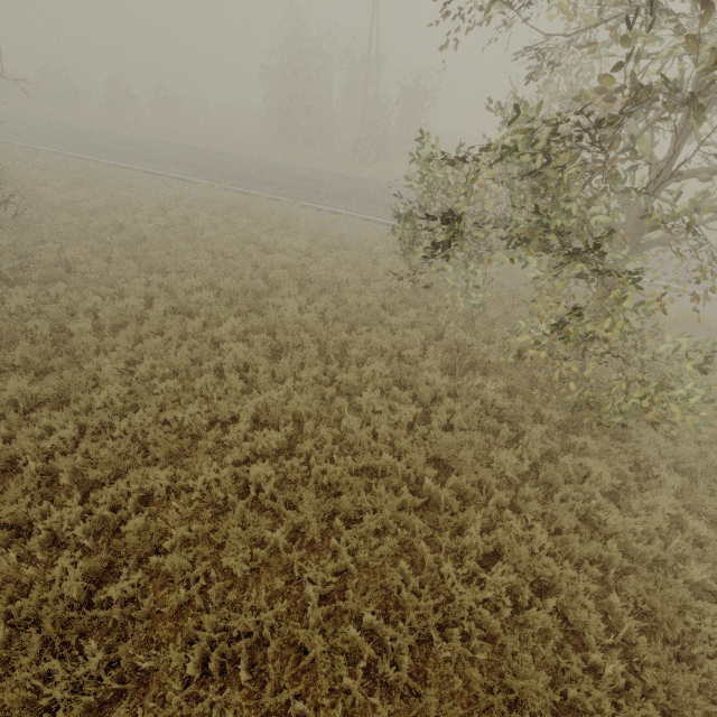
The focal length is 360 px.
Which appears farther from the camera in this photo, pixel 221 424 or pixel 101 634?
pixel 221 424

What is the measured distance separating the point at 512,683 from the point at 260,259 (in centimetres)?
1208

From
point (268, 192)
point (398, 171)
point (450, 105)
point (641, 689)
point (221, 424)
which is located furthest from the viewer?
point (450, 105)

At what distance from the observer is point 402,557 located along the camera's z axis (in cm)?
541

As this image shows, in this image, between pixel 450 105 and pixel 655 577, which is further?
pixel 450 105

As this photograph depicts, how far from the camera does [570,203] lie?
463 centimetres

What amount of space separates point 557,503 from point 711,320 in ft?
34.8

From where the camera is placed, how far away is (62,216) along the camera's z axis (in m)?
13.4

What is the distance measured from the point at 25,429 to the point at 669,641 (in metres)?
10.4

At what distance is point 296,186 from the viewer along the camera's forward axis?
19.1 m

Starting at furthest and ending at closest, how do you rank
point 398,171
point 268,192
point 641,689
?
point 398,171 → point 268,192 → point 641,689

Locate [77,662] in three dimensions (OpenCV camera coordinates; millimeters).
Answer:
(-3177, 3443, 4059)

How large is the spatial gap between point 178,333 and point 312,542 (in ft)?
19.5

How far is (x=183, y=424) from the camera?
683 centimetres

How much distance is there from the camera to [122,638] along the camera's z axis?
442 cm

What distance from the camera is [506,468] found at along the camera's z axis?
6293 millimetres

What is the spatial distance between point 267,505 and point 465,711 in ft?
11.7

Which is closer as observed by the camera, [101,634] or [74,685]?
[74,685]

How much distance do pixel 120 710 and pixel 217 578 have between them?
1.48 m

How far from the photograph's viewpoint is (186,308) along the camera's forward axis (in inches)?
389

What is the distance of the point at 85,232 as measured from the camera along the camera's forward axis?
12523mm
